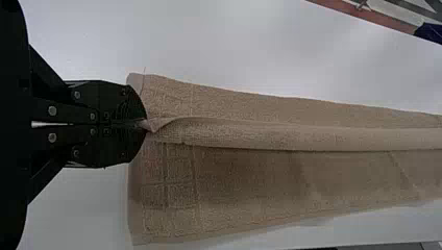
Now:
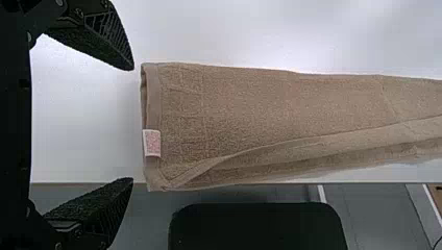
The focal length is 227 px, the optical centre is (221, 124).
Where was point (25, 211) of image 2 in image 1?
on the gripper
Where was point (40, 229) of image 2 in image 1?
on the gripper
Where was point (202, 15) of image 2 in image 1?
[211, 63]
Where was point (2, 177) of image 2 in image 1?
on the gripper
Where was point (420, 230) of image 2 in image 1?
out of view
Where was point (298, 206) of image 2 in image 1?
out of view
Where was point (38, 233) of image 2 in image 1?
on the gripper
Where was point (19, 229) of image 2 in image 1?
on the gripper
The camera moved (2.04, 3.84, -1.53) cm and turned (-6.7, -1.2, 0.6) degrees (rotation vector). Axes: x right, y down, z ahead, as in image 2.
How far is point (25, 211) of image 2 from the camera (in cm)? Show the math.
Match in image 1: it moves with the camera, so can't triangulate
Depth ≈ 8.8 cm
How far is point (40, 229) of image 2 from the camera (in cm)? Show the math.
Match in image 1: it moves with the camera, so can't triangulate
Depth ≈ 9.1 cm
